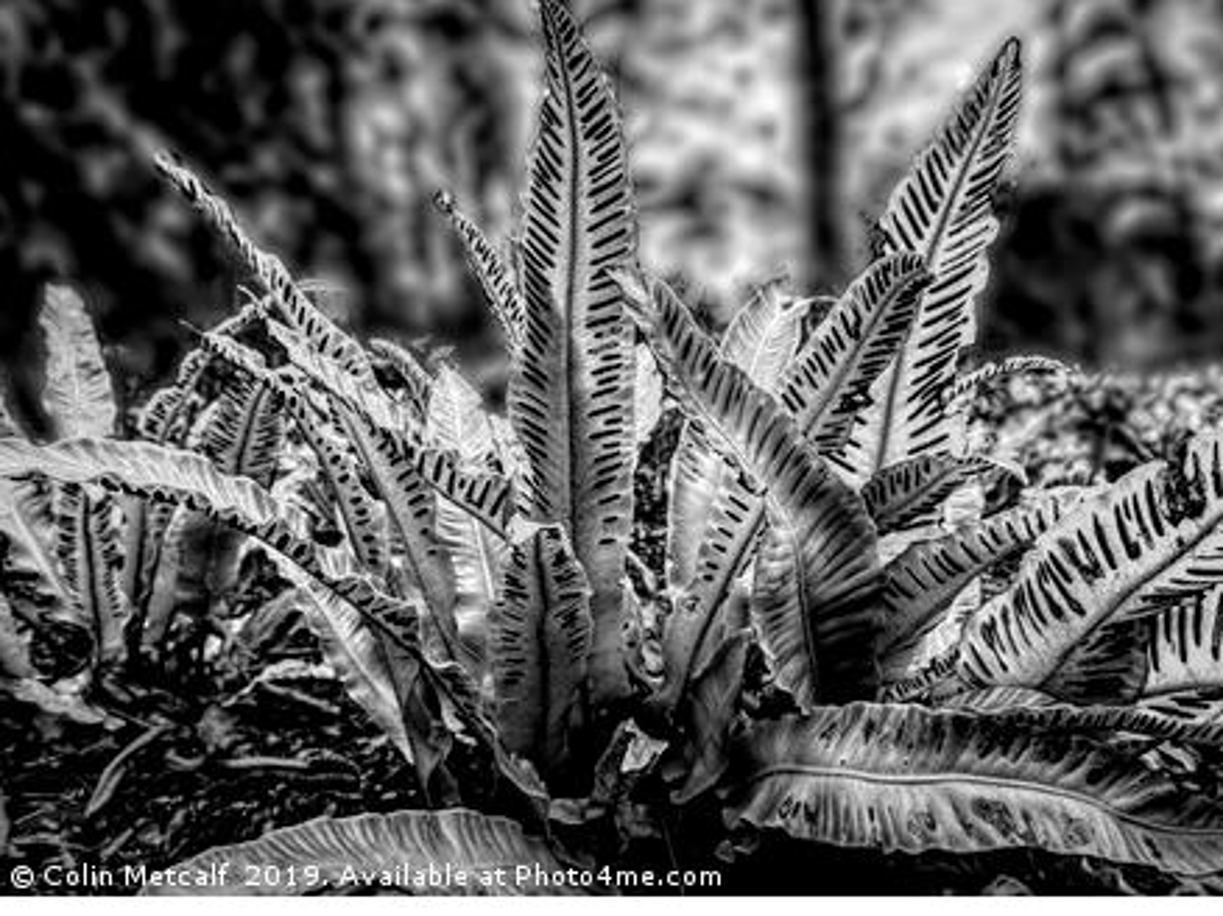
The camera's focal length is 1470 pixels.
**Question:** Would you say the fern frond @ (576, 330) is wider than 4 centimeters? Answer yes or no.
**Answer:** Yes.

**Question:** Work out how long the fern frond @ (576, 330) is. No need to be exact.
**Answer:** About 37 centimeters.

